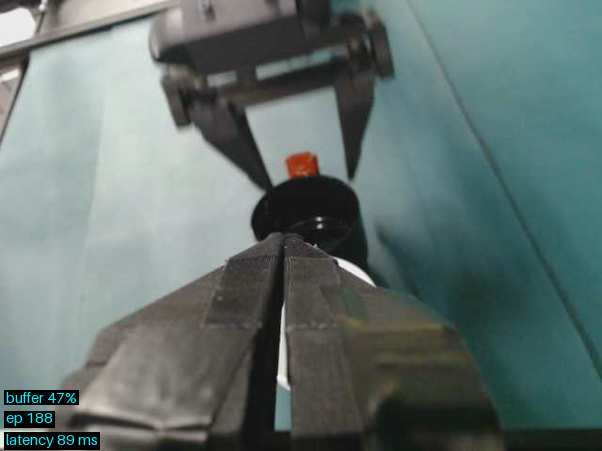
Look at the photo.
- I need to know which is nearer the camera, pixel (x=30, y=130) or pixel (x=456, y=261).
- pixel (x=456, y=261)
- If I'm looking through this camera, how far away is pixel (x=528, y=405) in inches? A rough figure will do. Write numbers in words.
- thirteen inches
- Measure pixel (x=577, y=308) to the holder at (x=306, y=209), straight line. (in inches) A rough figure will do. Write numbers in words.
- seven inches
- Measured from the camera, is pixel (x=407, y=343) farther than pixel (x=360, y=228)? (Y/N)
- N
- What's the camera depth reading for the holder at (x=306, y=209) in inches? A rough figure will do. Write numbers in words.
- sixteen inches
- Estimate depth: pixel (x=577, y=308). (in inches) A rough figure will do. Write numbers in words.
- fourteen inches
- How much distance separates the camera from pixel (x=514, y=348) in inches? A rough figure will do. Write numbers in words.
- fourteen inches
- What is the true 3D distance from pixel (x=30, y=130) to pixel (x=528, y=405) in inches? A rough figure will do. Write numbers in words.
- twenty-three inches
